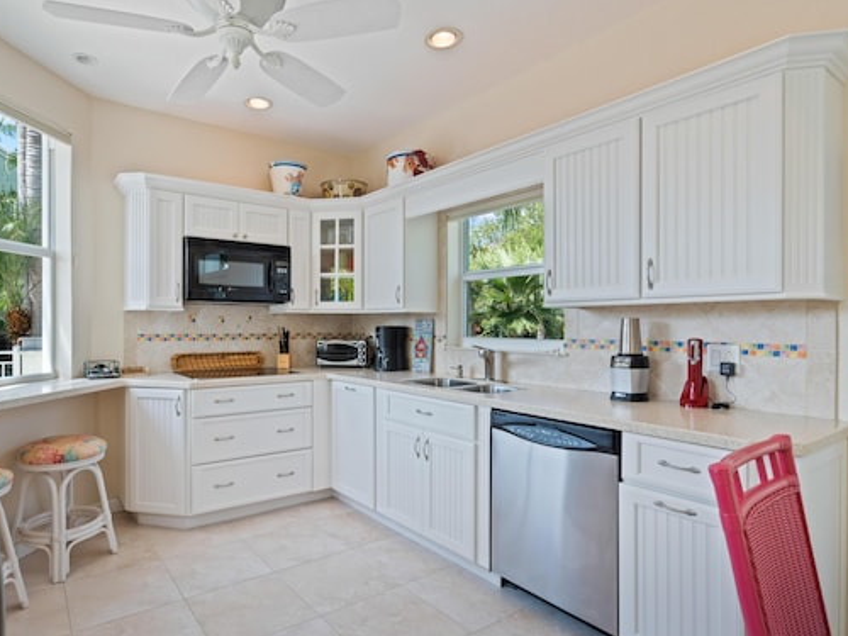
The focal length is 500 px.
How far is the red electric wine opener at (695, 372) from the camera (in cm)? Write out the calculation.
Edge pixels: (695, 337), (695, 408)
True size ≈ 29.3 cm
Size in pixels = 408 − 337 = 71 px
Depth = focal length × true size ÷ size in pixels = 500 × 29.3 ÷ 71 = 206.3 cm
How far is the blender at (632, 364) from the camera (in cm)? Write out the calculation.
Edge pixels: (630, 317), (629, 401)
True size ≈ 37.6 cm
Size in pixels = √((630 − 629)² + (401 − 317)²) = 84 px
Depth = focal length × true size ÷ size in pixels = 500 × 37.6 ÷ 84 = 223.8 cm
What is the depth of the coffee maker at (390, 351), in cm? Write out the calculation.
Edge pixels: (391, 325), (391, 371)
True size ≈ 33.3 cm
Size in pixels = 371 − 325 = 46 px
Depth = focal length × true size ÷ size in pixels = 500 × 33.3 ÷ 46 = 362.0 cm
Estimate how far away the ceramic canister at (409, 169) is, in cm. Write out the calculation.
Edge pixels: (386, 182), (433, 166)
True size ≈ 32.7 cm
Size in pixels = √((433 − 386)² + (182 − 166)²) = 50 px
Depth = focal length × true size ÷ size in pixels = 500 × 32.7 ÷ 50 = 327.0 cm
